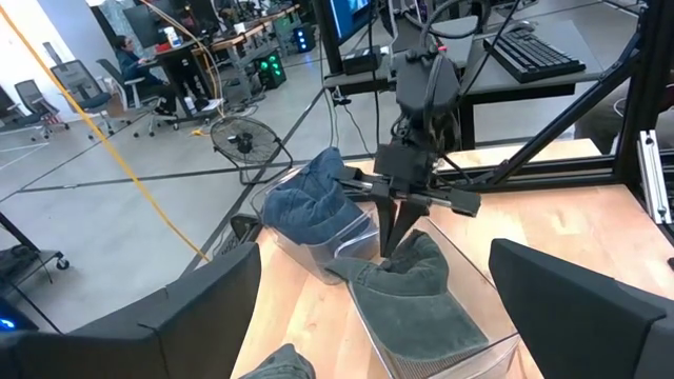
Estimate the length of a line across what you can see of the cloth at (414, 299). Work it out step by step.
True span ≈ 10.4 cm
Edge pixels: (367, 324), (446, 283)
Span in pixels = √((446 − 367)² + (324 − 283)²) = 89 px
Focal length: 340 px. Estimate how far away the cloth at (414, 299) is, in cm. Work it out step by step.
Distance from the camera = focal length × true span / span in pixels = 340 × 10.4 / 89 = 39.7 cm
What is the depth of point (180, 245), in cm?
238.9
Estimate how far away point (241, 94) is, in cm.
485.7
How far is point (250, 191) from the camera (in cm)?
280.5
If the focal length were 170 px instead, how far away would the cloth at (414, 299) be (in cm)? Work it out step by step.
Distance from the camera = focal length × true span / span in pixels = 170 × 10.4 / 89 = 19.9 cm
